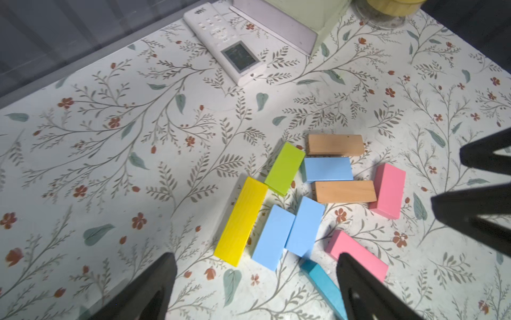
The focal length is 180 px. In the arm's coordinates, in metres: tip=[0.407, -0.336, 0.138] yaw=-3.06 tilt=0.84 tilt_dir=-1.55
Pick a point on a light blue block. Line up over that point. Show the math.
Light blue block: pixel (267, 255)
Spot straight below the gripper: (248, 246)
Gap right in the image ≈ 0.019 m
Gap up in the image ≈ -0.008 m
Image right, in the arm's axes = (cos(yaw), sin(yaw)) = (cos(-3.06), sin(-3.06)) = (-0.997, -0.082)
Image up, in the arm's axes = (-sin(yaw), cos(yaw)) = (0.082, -0.997)
Move = gap right * image right + gap up * image up = 0.019 * (-0.997, -0.082) + (-0.008) * (0.082, -0.997) = (-0.020, 0.006) m
Target = tip + move = (0.407, -0.336) + (-0.020, 0.006) = (0.387, -0.330) m
Distance to move = sqrt((-0.020)^2 + 0.006^2) = 0.021 m
Lined up already (within 0.02 m)? 0.021 >= 0.02, so no
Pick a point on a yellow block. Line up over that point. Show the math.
Yellow block: pixel (229, 247)
Spot straight below the gripper: (248, 246)
Gap right in the image ≈ -0.020 m
Gap up in the image ≈ 0.000 m
Image right, in the arm's axes = (cos(yaw), sin(yaw)) = (cos(-3.06), sin(-3.06)) = (-0.997, -0.082)
Image up, in the arm's axes = (-sin(yaw), cos(yaw)) = (0.082, -0.997)
Move = gap right * image right + gap up * image up = -0.020 * (-0.997, -0.082) + 0.000 * (0.082, -0.997) = (0.020, 0.002) m
Target = tip + move = (0.407, -0.336) + (0.020, 0.002) = (0.427, -0.334) m
Distance to move = sqrt(0.020^2 + 0.002^2) = 0.02010 m
Lined up already (within 0.02 m)? 0.02010 >= 0.02, so no
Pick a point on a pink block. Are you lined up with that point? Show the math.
Pink block: pixel (341, 243)
Spot straight below the gripper: (248, 246)
Gap right in the image ≈ 0.106 m
Gap up in the image ≈ 0.002 m
Image right, in the arm's axes = (cos(yaw), sin(yaw)) = (cos(-3.06), sin(-3.06)) = (-0.997, -0.082)
Image up, in the arm's axes = (-sin(yaw), cos(yaw)) = (0.082, -0.997)
Move = gap right * image right + gap up * image up = 0.106 * (-0.997, -0.082) + 0.002 * (0.082, -0.997) = (-0.106, -0.011) m
Target = tip + move = (0.407, -0.336) + (-0.106, -0.011) = (0.301, -0.347) m
Distance to move = sqrt((-0.106)^2 + (-0.011)^2) = 0.107 m
Lined up (within 0.02 m)? 0.107 >= 0.02, so no
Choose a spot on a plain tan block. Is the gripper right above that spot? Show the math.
Plain tan block: pixel (329, 191)
Spot straight below the gripper: (248, 246)
Gap right in the image ≈ 0.099 m
Gap up in the image ≈ 0.058 m
Image right, in the arm's axes = (cos(yaw), sin(yaw)) = (cos(-3.06), sin(-3.06)) = (-0.997, -0.082)
Image up, in the arm's axes = (-sin(yaw), cos(yaw)) = (0.082, -0.997)
Move = gap right * image right + gap up * image up = 0.099 * (-0.997, -0.082) + 0.058 * (0.082, -0.997) = (-0.094, -0.066) m
Target = tip + move = (0.407, -0.336) + (-0.094, -0.066) = (0.313, -0.402) m
Distance to move = sqrt((-0.094)^2 + (-0.066)^2) = 0.115 m
Lined up (within 0.02 m)? 0.115 >= 0.02, so no
